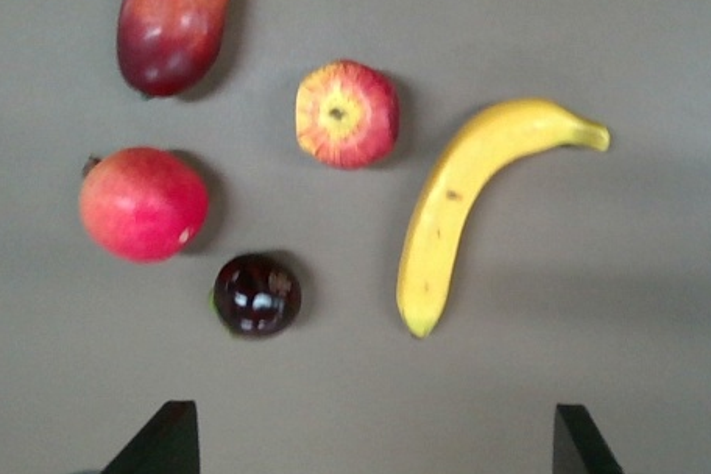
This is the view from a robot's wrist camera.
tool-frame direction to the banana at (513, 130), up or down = up
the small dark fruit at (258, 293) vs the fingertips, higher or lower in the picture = higher
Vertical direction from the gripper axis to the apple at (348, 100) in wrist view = up
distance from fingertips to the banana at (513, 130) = 26cm
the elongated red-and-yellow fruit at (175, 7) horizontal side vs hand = left
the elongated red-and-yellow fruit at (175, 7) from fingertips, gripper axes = left: 14cm / up: 17cm / forward: 23cm
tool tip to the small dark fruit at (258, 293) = 25cm
